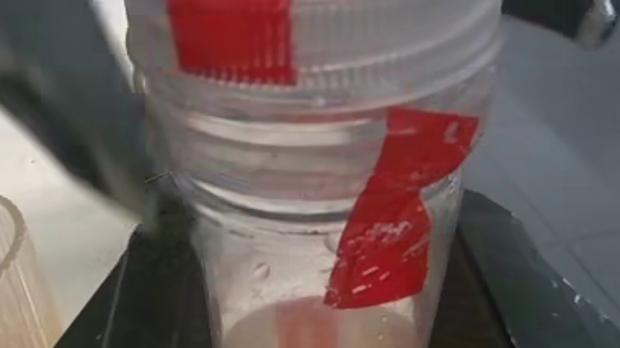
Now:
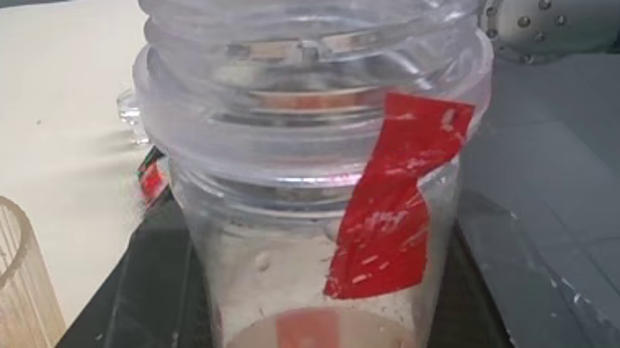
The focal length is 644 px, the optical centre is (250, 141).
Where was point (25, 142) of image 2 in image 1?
[13, 145]
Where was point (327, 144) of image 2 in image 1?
moved
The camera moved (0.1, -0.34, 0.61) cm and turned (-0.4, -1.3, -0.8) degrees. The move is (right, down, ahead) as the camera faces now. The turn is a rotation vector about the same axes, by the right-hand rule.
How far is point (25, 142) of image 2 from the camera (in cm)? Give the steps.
Match in image 1: (13, 145)
Lens distortion: small
Corrected for the turn = (13, 145) rotated by (0.4, 1.3, 0.8) degrees = (29, 137)
Parallax in y = 137 − 142 = -5 px, too small to triangulate
Depth ≈ 40.8 cm
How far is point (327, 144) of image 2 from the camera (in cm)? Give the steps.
Match in image 1: it moved, so can't triangulate
Depth ≈ 6.0 cm
